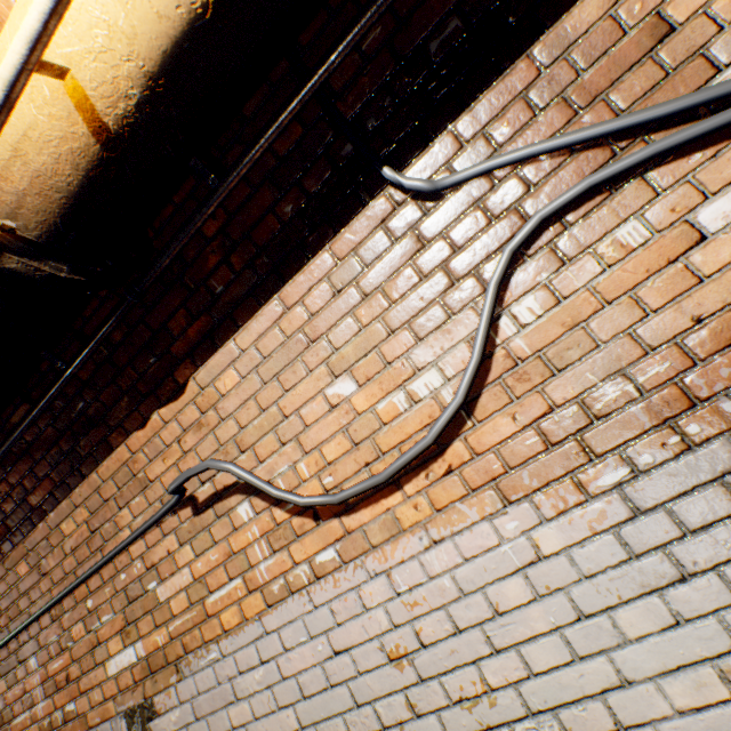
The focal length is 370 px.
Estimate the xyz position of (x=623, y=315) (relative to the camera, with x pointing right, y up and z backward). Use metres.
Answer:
(0.80, 0.15, -1.14)

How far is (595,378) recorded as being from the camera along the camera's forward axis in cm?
116

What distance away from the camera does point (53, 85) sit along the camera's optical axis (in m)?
0.86

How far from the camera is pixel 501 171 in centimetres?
128

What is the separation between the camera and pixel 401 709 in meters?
1.34

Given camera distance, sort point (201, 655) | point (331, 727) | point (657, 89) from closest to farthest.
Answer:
1. point (657, 89)
2. point (331, 727)
3. point (201, 655)

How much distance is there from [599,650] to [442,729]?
0.62 m

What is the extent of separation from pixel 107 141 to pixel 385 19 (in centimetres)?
102

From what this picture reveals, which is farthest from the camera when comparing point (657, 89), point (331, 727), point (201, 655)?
point (201, 655)

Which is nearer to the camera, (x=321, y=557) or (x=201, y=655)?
(x=321, y=557)

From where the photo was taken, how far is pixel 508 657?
1.20m

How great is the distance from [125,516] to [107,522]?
0.51ft

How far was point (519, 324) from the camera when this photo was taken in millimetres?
1267

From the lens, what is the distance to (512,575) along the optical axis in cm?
122

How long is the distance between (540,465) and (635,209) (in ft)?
2.82

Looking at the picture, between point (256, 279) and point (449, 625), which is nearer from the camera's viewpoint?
point (449, 625)

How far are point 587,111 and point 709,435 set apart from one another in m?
1.06

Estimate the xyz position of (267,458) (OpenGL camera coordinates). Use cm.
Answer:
(-45, -43, -169)

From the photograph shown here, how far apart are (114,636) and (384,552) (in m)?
1.85

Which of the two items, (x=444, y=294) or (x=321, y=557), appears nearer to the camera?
(x=444, y=294)

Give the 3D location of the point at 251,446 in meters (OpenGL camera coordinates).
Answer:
(-0.54, -0.38, -1.73)

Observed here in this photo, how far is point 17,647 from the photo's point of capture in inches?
99.3

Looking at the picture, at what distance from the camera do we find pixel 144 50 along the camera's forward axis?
0.85 m
